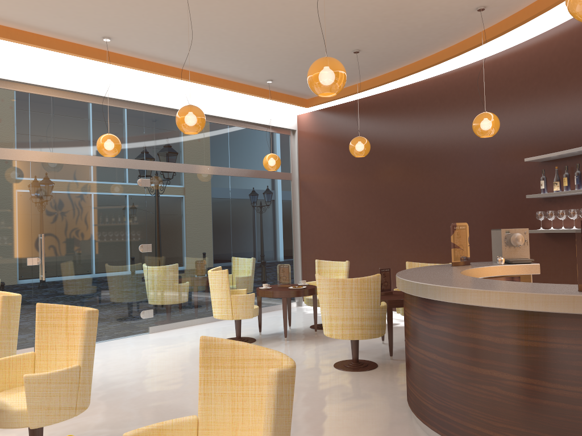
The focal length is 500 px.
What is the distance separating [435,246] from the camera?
7756 mm

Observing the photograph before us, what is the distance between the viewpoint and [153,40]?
6.49 metres

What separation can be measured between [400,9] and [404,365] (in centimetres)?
401

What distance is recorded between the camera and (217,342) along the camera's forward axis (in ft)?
7.41

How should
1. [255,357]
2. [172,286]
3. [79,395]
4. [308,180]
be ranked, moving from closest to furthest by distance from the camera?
[255,357], [79,395], [172,286], [308,180]

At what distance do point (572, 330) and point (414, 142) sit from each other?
569 centimetres

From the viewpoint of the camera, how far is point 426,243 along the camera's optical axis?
7.89m

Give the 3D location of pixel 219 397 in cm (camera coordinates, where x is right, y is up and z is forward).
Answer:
(-32, -79, 222)

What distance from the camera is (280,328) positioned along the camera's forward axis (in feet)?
25.3

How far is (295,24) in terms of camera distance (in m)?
6.12

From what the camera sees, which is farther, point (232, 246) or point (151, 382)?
point (232, 246)

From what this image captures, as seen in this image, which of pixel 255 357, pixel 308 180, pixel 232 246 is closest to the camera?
pixel 255 357

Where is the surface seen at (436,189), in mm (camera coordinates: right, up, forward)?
(2227, 431, 7729)

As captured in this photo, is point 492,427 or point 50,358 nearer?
point 492,427

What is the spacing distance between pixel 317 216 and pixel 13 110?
5.35 meters

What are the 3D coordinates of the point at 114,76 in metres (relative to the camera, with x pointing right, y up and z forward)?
(-2.57, 2.05, 7.33)

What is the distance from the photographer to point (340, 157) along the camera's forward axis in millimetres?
9257

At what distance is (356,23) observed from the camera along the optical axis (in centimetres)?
616

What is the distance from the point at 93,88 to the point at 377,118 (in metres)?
4.53

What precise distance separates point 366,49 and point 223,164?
10.4ft

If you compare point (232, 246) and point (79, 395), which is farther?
point (232, 246)

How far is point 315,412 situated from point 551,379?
196 centimetres

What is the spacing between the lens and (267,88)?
346 inches
